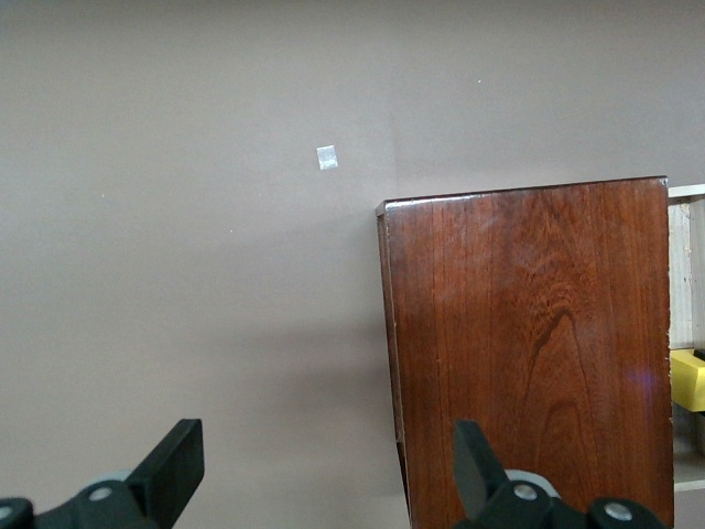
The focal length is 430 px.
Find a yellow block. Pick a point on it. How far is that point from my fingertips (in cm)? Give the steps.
Where the fingertips would meet: pixel (329, 430), depth ≈ 16.4 cm
Yellow block: pixel (686, 368), depth ≈ 44.1 cm
Ahead = object depth − fingertip depth = 44.1 − 16.4 = 27.7 cm
Right of the fingertips ≈ 35.6 cm
Down from the fingertips ≈ 4.1 cm
Straight-line distance = √(ahead² + right² + down²) = √(27.7² + 35.6² + 4.1²) = 45.3 cm
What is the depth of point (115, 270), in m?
0.588
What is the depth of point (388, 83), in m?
0.566
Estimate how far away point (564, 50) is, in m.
0.563
